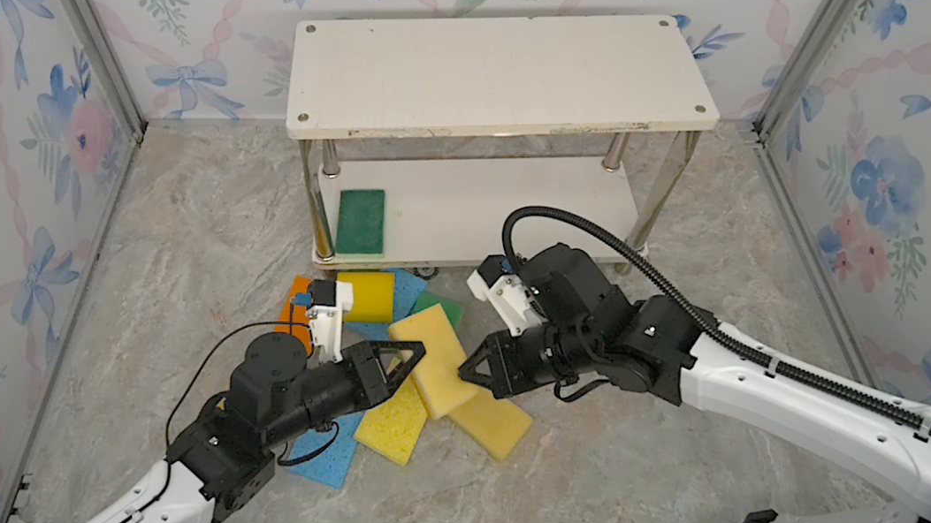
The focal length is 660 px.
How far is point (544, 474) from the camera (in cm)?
84.5
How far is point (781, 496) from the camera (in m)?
0.83
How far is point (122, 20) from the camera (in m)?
1.10
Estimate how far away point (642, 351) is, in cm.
55.2
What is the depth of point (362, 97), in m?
0.78
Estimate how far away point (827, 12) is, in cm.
105.2
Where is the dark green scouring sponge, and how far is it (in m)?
(361, 216), 0.997 m
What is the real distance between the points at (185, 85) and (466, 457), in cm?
80.7
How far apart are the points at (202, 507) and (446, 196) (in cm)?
59.2
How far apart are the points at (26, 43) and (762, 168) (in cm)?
121.2
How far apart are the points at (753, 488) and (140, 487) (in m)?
0.72
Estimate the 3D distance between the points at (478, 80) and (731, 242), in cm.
56.0
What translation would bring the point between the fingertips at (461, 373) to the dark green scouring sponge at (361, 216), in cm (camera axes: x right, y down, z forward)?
-13.5, -17.3, 23.4
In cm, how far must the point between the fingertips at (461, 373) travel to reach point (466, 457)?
16.5
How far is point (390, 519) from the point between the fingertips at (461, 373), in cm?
21.5
